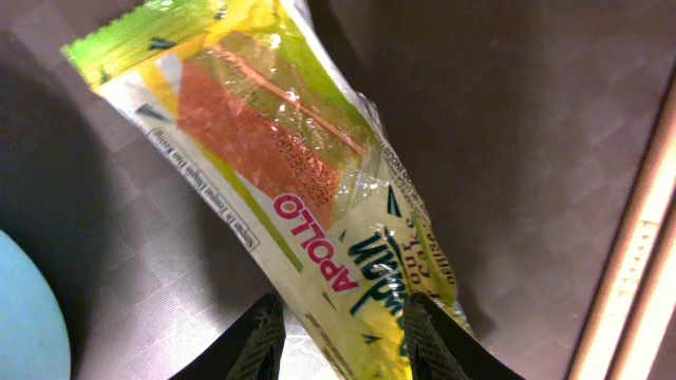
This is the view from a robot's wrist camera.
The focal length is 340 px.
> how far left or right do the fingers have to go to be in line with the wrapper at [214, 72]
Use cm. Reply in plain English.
Looks like 2.8cm left.
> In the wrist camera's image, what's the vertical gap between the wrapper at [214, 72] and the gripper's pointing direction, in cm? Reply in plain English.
6.2cm up relative to the gripper axis.
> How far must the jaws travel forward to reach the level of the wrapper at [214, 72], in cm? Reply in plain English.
That'd be 1.3cm.
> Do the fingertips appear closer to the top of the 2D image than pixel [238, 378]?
Yes.
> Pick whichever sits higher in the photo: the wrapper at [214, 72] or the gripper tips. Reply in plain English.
The wrapper at [214, 72] is higher in the photo.
